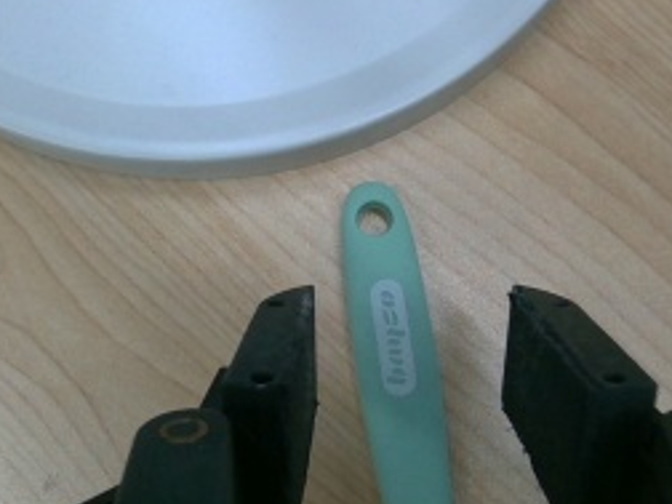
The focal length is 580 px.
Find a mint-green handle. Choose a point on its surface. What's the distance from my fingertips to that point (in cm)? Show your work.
Where the fingertips would meet: pixel (410, 329), depth ≈ 11.2 cm
Mint-green handle: pixel (388, 305), depth ≈ 12.4 cm
Forward = object depth - fingertip depth = 12.4 - 11.2 = 1.2 cm
Right of the fingertips ≈ -0.4 cm
Down from the fingertips ≈ -0.4 cm
Straight-line distance = √(forward² + right² + down²) = √(1.2² + (-0.4)² + (-0.4)²) = 1.3 cm
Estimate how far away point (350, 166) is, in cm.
13.4
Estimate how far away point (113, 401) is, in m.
0.128
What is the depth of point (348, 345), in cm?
13.1
